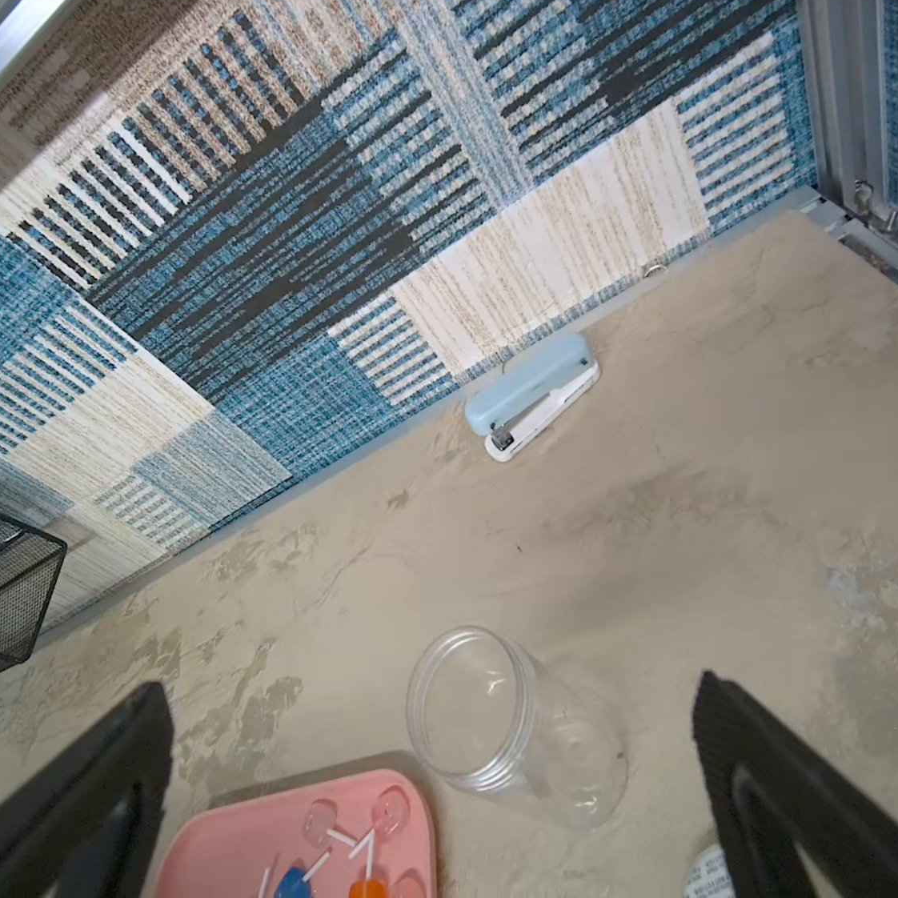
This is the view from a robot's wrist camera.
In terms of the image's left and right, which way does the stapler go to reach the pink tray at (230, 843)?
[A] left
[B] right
[A]
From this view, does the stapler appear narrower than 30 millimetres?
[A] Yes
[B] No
[B]
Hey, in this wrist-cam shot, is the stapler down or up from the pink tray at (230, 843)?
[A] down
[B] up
[B]
